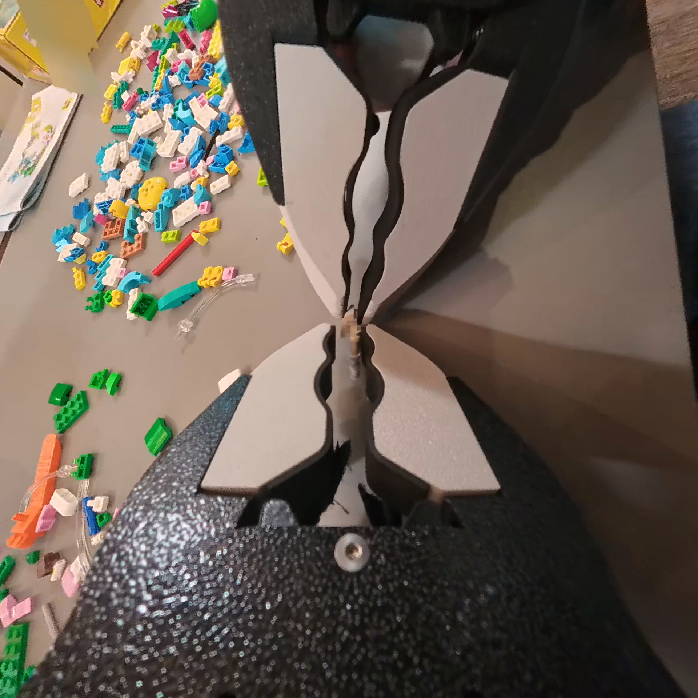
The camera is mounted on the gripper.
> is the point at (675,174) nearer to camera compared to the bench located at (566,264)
No
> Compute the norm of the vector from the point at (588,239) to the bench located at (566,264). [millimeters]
13 mm
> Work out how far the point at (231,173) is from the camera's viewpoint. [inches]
8.4 in
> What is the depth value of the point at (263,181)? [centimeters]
19.7 cm
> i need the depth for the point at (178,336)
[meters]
0.197 m
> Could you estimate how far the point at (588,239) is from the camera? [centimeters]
12.0 cm
